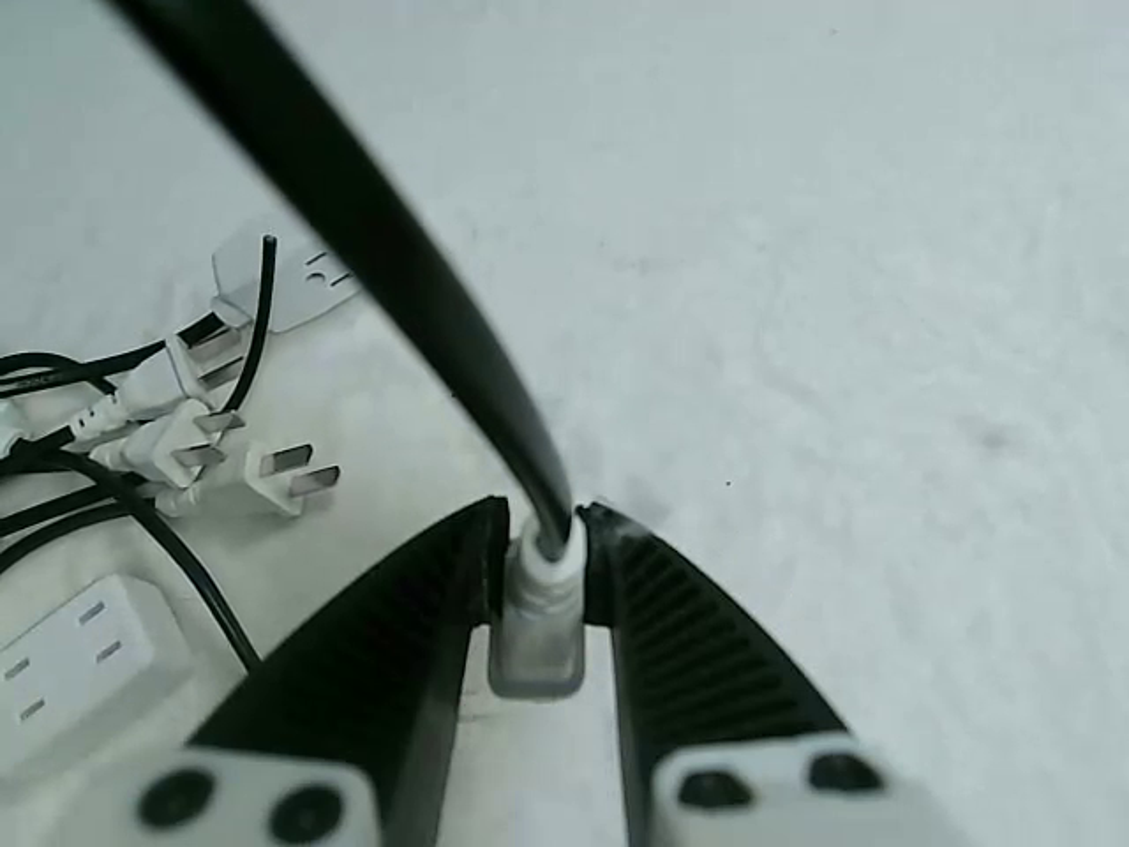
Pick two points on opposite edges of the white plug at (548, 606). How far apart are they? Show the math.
Real size ≈ 1.2 cm
Endpoints: (504, 606), (583, 607)
Size in pixels = √((583 − 504)² + (607 − 606)²) = 79 px
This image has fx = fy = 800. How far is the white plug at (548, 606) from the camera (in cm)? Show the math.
Depth = focal length × real size / size in pixels = 800 × 1.2 / 79 = 12.2 cm
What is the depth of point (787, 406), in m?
0.210
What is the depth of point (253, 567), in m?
0.220
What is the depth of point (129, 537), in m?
0.232
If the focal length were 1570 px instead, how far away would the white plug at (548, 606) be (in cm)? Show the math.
Depth = focal length × real size / size in pixels = 1570 × 1.2 / 79 = 23.8 cm
